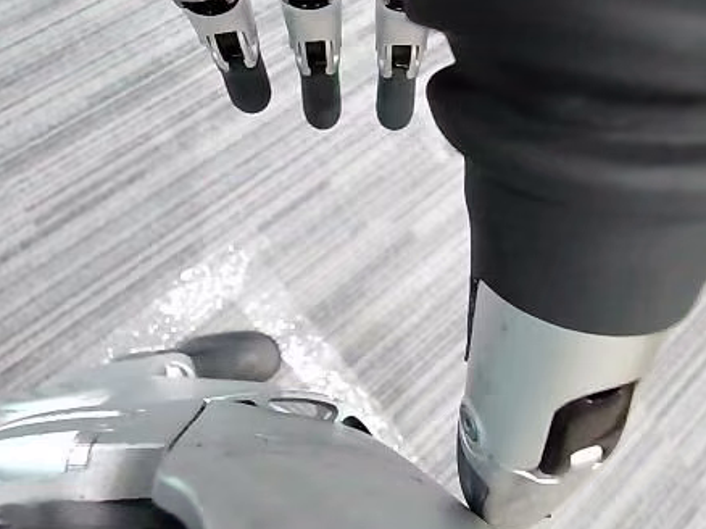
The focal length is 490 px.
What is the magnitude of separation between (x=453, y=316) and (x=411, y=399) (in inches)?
4.35

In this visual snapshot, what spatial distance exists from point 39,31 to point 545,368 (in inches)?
25.25

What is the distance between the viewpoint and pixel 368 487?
0.14 m

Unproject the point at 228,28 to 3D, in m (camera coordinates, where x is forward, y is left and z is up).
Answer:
(0.137, 0.035, 0.067)

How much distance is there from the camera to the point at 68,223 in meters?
0.52

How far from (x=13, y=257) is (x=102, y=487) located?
1.421ft

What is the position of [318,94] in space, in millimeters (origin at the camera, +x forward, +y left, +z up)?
(187, 13, 66)

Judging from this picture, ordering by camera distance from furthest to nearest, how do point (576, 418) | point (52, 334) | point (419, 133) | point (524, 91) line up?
point (419, 133)
point (52, 334)
point (576, 418)
point (524, 91)

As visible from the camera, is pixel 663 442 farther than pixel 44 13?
Yes

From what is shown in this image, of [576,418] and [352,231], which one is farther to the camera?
[352,231]

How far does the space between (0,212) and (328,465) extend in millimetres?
513

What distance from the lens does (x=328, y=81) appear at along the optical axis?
182 mm

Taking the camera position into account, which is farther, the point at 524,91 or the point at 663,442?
the point at 663,442

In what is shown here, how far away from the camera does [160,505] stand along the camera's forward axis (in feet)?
0.48

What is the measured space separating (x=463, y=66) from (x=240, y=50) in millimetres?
106

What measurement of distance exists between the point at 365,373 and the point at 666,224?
523 millimetres

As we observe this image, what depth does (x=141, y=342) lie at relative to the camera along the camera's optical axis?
524 millimetres

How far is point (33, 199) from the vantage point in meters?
0.52

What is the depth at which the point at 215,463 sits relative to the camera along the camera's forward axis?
0.503 ft

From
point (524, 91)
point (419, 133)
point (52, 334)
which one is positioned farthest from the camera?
point (419, 133)

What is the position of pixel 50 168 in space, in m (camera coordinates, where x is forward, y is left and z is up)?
(0.522, 0.315, 0.101)

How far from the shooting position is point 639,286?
0.07 metres

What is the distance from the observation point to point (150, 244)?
534 millimetres
